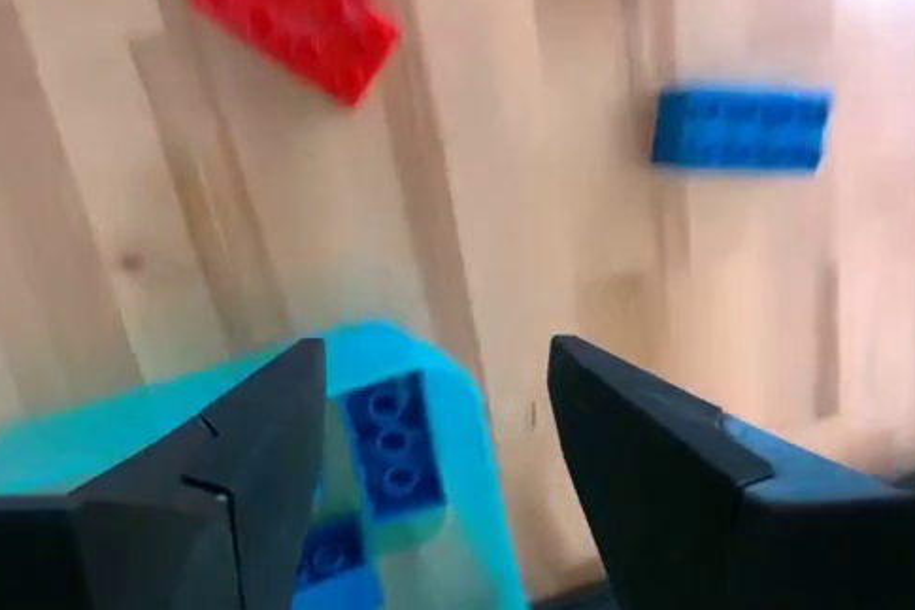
How far to go forward till I'm level with the red block located at column 278, row 2? (in cm) No need to be exact. Digits only.
Answer: 12
What's the horizontal offset of the blue block located at column 731, row 129 from the tool tip in this view? (in cm) No need to be exact. Digits only. Positive means left.
Answer: -12
does the gripper need to shift right to line up with the red block located at column 278, row 2
Yes or no?
Answer: no
What is the remaining forward travel for the fingers to reach the blue block located at column 731, row 129? (in cm) No need to be exact. Digits only.
Answer: 14
